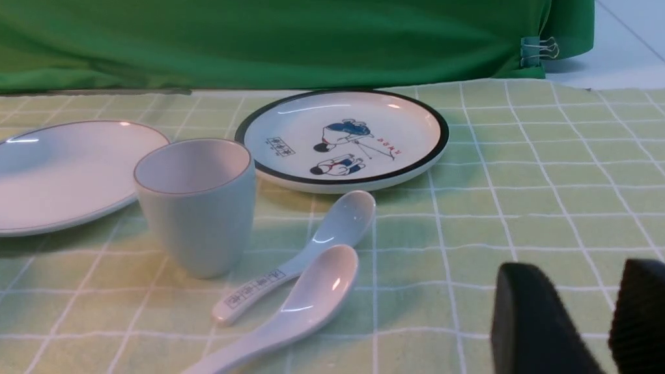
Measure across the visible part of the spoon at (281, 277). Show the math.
True span ≈ 12.9 cm
Edge pixels: (226, 325), (374, 199)
Apparent span = sqrt((374 - 226)^2 + (325 - 199)^2) = 194 px
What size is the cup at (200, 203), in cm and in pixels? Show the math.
True span ≈ 9.3 cm
Edge pixels: (187, 140), (217, 276)
Apparent span = sqrt((217 - 187)^2 + (276 - 140)^2) = 139 px
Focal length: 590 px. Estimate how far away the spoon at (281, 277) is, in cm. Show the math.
Depth = focal length * true span / apparent span = 590 * 12.9 / 194 = 39.2 cm
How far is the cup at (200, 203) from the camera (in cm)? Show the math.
Depth = focal length * true span / apparent span = 590 * 9.3 / 139 = 39.5 cm
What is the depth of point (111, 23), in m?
0.664
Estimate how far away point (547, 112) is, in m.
0.611
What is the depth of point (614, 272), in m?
0.385
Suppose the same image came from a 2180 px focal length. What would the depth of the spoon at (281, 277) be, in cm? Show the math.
Depth = focal length * true span / apparent span = 2180 * 12.9 / 194 = 145.0 cm
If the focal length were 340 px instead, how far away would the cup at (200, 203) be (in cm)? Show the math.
Depth = focal length * true span / apparent span = 340 * 9.3 / 139 = 22.7 cm
